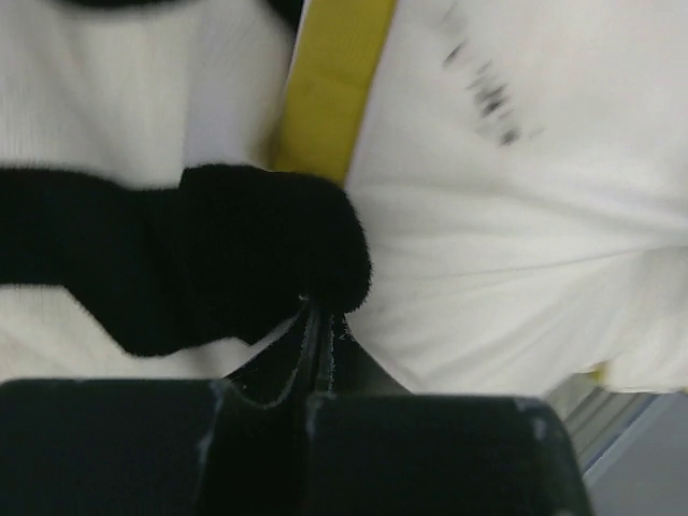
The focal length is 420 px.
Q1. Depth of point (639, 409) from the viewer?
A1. about 15.8 in

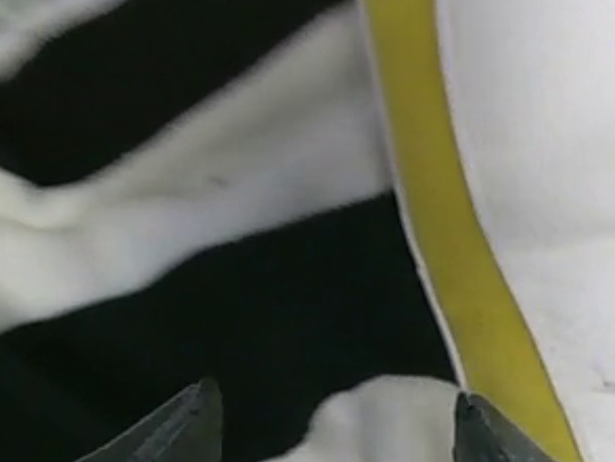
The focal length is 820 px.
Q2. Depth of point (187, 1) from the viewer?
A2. about 9.5 in

